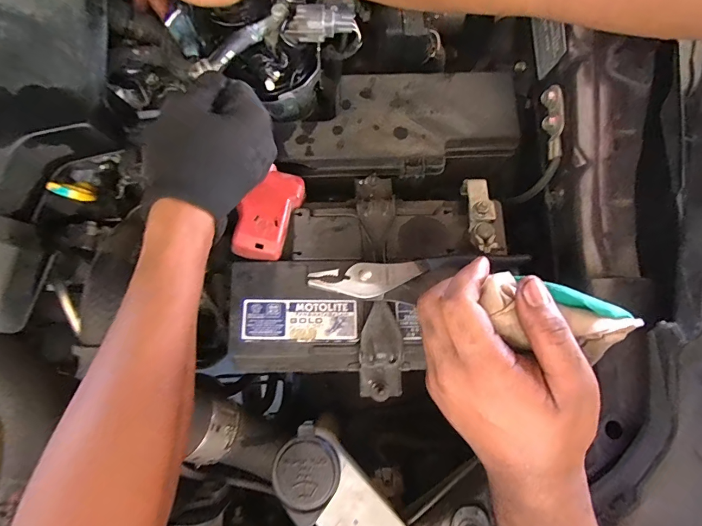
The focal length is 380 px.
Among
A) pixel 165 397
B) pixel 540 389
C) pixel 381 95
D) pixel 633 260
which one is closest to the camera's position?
pixel 540 389

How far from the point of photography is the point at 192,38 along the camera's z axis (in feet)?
1.204

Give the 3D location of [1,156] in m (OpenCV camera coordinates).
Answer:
(-0.273, -0.083, 0.299)

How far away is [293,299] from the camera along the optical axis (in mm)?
358

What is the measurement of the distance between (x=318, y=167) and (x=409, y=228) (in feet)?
0.410

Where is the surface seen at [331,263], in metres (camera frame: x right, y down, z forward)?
(-0.019, 0.000, 0.368)

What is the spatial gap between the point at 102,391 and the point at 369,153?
30.9cm

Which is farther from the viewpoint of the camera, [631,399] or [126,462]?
[631,399]

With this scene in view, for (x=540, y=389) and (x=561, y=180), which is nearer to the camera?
(x=540, y=389)

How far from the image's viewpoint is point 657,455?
27.6cm

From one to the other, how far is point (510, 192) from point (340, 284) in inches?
12.79

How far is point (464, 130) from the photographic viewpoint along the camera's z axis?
413 mm

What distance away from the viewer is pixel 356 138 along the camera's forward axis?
0.407m

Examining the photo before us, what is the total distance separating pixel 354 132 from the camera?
0.409 meters

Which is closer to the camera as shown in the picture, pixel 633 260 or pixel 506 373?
pixel 506 373

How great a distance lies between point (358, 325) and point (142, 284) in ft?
0.601

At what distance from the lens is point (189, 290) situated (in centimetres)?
25.8

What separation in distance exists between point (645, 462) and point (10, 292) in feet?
1.656

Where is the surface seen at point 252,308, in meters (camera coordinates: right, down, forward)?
(-0.092, 0.043, 0.356)

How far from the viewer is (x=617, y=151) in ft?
1.152

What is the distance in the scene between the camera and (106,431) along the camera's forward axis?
0.215m

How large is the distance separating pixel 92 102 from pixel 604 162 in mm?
443

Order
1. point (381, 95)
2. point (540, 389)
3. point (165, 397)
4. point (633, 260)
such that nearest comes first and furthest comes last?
1. point (540, 389)
2. point (165, 397)
3. point (633, 260)
4. point (381, 95)
